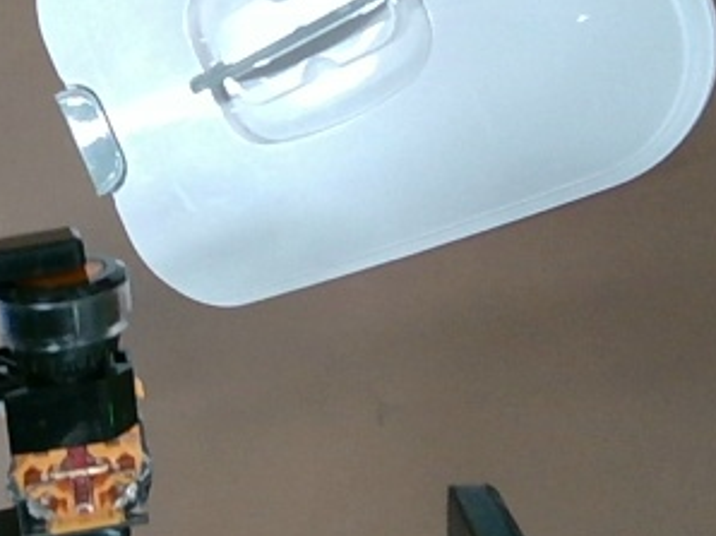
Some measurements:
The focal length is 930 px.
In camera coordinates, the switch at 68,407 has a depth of 23.4 cm.
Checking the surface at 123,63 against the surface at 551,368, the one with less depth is the surface at 123,63.
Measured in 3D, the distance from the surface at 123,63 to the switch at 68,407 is 29.5 cm.
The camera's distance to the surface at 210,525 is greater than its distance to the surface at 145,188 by 29.0 cm.
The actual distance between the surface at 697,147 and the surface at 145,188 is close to 30.3 cm.
